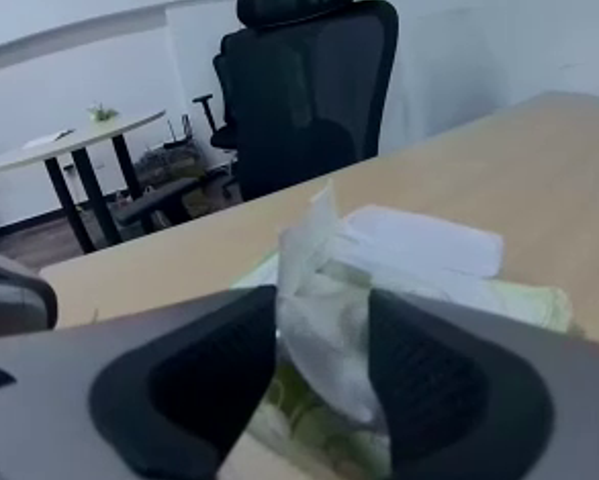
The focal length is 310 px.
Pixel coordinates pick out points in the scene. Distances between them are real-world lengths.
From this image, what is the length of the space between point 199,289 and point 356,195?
18.1cm

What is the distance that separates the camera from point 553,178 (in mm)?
260

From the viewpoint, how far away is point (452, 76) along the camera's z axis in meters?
0.78

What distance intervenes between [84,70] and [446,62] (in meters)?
2.47

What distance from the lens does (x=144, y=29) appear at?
6.034 ft

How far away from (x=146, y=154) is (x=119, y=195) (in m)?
0.38

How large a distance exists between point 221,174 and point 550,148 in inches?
97.48

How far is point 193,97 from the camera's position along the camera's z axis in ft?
7.22

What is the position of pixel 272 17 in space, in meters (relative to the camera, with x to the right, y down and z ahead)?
(-0.083, -0.565, 0.656)

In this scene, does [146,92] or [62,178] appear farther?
[146,92]

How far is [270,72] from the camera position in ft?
2.39

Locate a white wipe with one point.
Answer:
[313, 315]

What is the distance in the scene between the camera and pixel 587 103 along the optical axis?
0.41 meters

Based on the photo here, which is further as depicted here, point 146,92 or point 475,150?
point 146,92

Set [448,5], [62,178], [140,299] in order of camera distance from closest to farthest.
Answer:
1. [140,299]
2. [448,5]
3. [62,178]

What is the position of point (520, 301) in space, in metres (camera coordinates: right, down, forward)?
(0.088, 0.030, 0.112)

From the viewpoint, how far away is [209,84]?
218.4 cm

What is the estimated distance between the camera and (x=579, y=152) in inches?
11.21
